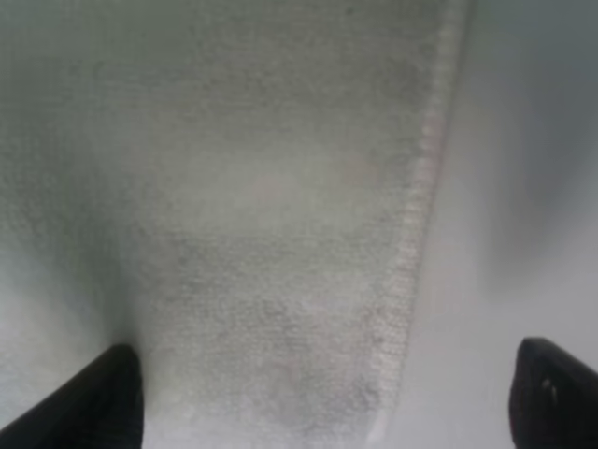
Query: How far is point x=209, y=267 from me, looking through this camera?
Result: 0.127 m
Query: How far is point x=155, y=48 from me, looking through this camera?
Result: 0.109 m
Query: How far is point x=463, y=379 from me, looking through this camera?
Result: 0.141 m
